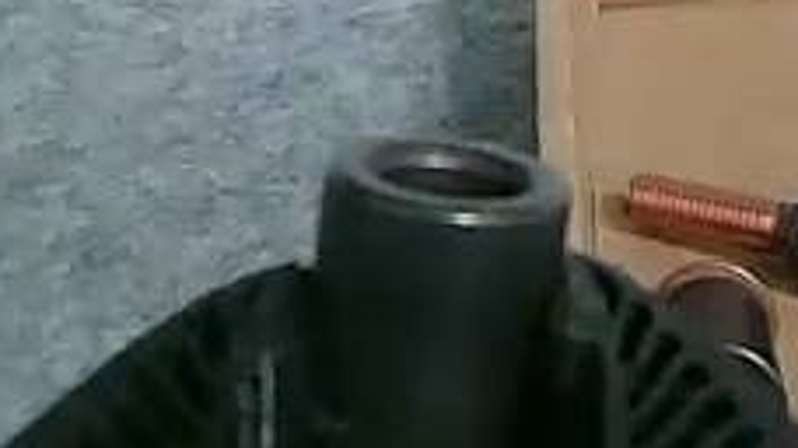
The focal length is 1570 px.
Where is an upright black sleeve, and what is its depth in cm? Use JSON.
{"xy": [411, 351], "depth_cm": 11.5}
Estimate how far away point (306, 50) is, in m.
0.332
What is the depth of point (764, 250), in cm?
27.2
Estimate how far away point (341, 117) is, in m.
0.314
